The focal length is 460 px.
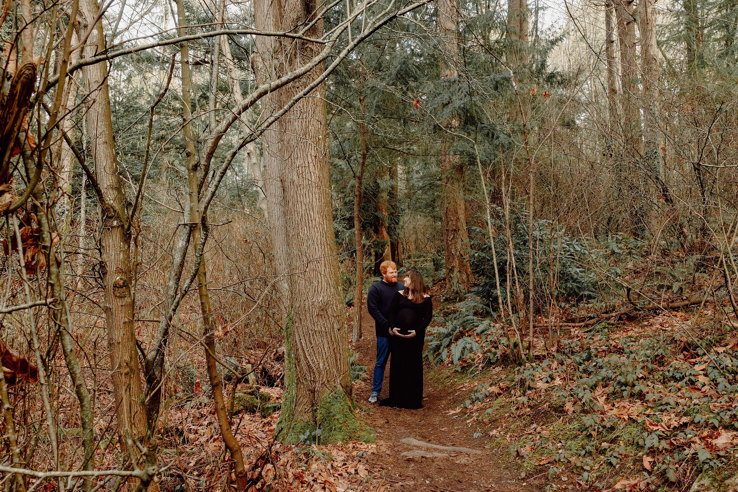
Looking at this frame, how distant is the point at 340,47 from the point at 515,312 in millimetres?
5302

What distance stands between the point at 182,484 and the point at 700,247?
789cm

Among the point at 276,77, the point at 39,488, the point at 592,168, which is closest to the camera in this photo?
the point at 39,488

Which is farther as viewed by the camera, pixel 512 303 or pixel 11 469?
pixel 512 303

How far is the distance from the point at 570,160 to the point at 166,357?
29.1 ft

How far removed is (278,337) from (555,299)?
5.43 meters

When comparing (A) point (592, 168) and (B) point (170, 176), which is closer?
(B) point (170, 176)

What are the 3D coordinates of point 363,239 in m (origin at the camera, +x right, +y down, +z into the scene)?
(-0.17, -0.19, 13.53)

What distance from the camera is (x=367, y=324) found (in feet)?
43.6

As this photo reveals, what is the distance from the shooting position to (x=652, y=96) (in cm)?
777

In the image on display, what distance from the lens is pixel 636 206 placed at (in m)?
8.71

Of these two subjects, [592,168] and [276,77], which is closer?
[276,77]

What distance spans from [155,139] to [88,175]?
4349 millimetres

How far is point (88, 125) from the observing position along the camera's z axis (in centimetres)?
287

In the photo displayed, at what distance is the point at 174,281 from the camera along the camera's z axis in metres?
2.48

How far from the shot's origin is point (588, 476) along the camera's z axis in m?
4.00

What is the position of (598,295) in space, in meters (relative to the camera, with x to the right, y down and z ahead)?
(3.93, 0.84, 7.95)

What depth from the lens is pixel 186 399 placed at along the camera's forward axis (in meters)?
7.12

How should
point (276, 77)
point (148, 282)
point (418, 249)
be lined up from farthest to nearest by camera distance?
point (418, 249), point (148, 282), point (276, 77)

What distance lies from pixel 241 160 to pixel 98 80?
15694 mm

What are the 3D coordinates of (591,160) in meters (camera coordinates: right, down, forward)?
(4.20, -1.61, 8.77)

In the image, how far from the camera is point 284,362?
28.9 ft

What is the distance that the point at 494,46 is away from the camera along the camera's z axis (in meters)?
10.9
